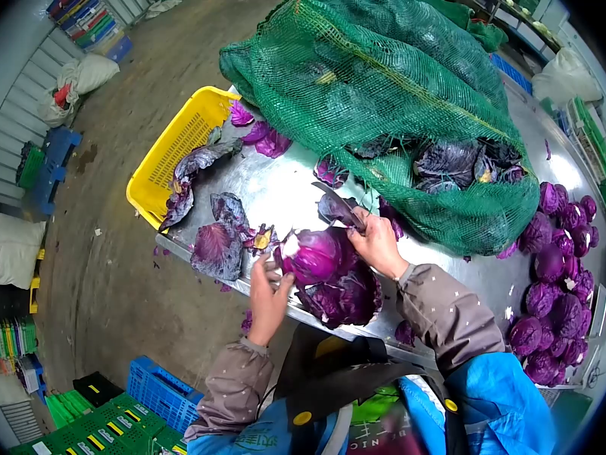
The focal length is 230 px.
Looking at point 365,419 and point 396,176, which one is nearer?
point 365,419

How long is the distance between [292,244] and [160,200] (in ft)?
2.603

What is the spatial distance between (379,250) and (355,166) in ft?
0.543

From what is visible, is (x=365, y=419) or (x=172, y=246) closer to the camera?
(x=365, y=419)

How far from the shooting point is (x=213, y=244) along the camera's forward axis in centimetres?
46.5

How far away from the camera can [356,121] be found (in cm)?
41.0

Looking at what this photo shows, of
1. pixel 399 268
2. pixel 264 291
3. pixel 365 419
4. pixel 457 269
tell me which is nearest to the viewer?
pixel 365 419

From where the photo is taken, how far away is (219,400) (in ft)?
0.841

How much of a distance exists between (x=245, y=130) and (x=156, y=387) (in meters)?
1.575

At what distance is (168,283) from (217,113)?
1.047 metres

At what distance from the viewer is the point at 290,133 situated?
0.415m

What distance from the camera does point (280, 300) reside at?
0.356 meters

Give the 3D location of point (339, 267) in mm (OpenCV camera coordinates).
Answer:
(66, 70, 408)

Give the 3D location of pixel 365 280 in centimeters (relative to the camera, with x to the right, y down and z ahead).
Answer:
(12.0, 10.0, 42.8)

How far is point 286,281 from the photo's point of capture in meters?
0.363

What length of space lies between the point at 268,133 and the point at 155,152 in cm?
60.2

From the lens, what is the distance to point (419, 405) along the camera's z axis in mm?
176

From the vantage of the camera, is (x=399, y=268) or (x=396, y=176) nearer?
(x=399, y=268)

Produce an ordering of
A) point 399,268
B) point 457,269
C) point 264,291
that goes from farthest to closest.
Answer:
point 457,269 → point 264,291 → point 399,268

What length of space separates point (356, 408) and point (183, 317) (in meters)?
1.341

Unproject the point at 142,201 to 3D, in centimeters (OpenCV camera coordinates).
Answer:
(-66.0, -11.2, 78.7)

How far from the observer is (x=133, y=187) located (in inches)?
29.96

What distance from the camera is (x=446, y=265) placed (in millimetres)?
461
